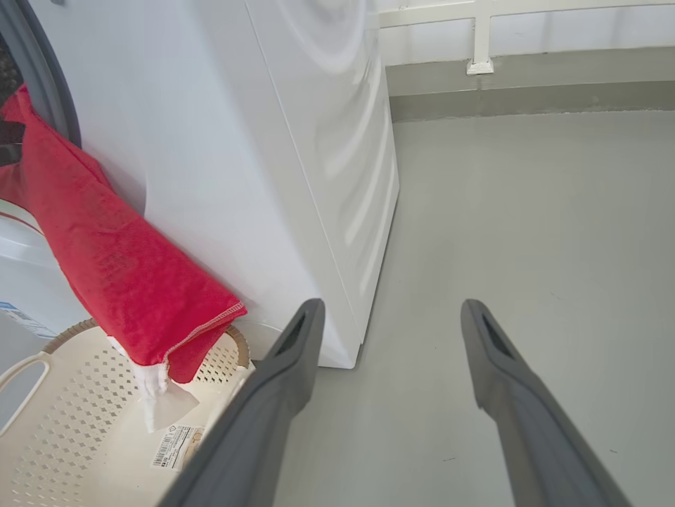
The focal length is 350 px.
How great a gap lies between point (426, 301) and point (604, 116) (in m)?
0.759

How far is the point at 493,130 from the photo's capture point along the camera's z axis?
913 mm

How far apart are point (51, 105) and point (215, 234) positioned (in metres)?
0.150

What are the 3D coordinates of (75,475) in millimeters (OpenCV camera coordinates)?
(-351, 297, 468)

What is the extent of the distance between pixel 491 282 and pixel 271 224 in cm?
41.1

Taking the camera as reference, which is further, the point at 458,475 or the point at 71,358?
the point at 71,358

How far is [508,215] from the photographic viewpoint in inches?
26.00

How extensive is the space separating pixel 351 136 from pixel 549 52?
3.265 feet

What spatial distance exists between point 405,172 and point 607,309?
54.1cm

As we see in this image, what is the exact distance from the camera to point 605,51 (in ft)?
3.162

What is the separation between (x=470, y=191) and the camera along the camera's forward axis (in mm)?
747

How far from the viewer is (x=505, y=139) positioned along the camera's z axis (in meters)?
0.871

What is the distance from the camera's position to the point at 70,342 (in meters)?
0.488

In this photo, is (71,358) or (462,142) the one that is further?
(462,142)

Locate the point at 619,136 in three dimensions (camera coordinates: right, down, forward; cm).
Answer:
(67.8, -28.6, 76.5)

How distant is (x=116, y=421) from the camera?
53.0 cm

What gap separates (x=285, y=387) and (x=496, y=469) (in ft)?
1.333

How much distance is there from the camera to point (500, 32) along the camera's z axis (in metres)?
1.050

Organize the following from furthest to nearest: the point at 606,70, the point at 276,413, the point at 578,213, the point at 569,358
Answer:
the point at 606,70 > the point at 578,213 > the point at 569,358 > the point at 276,413

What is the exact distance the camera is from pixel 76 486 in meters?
0.462

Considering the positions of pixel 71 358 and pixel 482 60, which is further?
pixel 482 60

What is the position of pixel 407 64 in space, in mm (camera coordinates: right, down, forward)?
(234, -625, 1170)

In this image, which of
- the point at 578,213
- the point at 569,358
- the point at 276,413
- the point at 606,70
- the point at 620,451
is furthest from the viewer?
the point at 606,70
